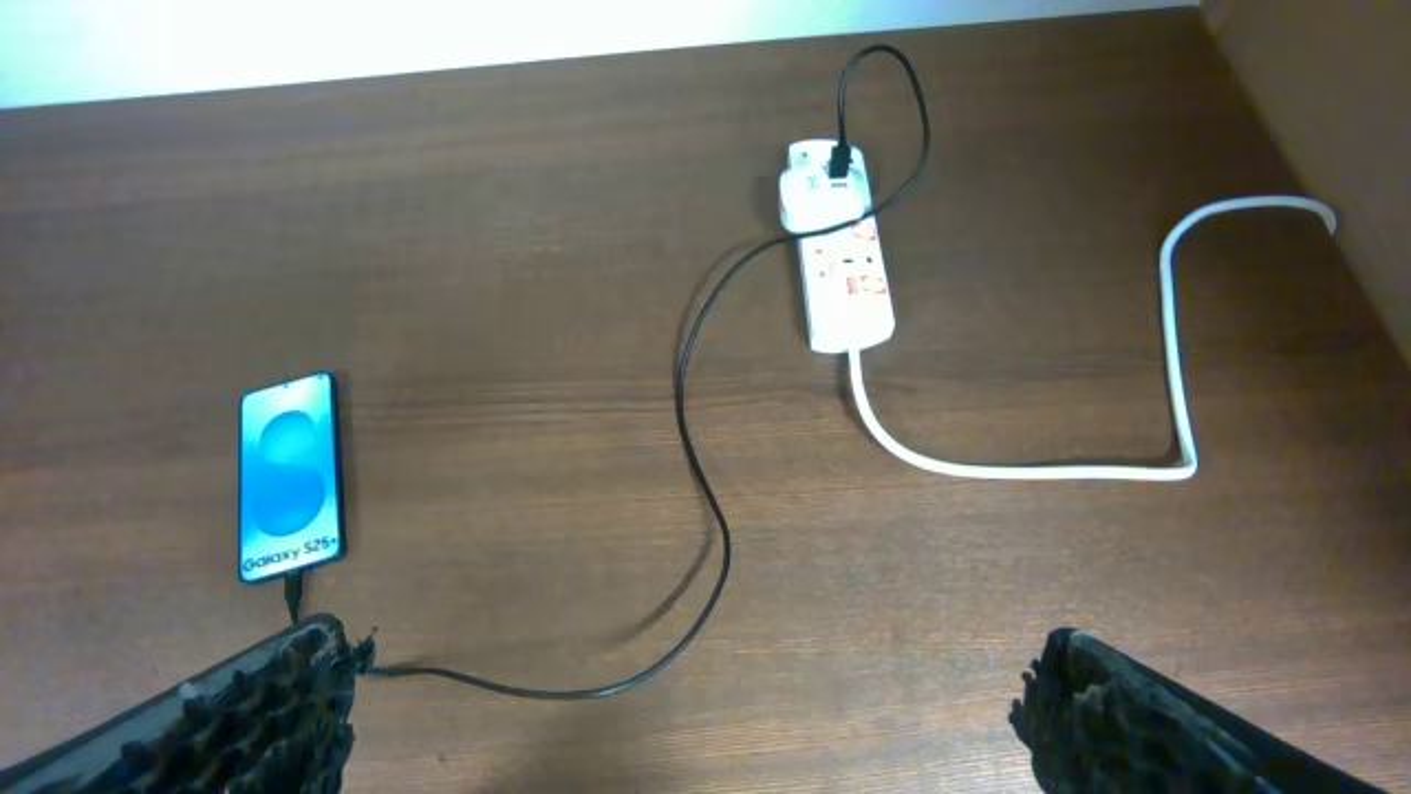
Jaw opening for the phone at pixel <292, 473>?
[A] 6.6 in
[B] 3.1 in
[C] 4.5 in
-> B
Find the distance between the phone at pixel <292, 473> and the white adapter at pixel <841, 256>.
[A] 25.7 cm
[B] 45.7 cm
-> B
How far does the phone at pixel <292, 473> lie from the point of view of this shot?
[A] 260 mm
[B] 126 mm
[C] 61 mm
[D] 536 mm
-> D
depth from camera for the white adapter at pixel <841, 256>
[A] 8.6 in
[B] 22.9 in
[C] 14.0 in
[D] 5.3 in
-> B
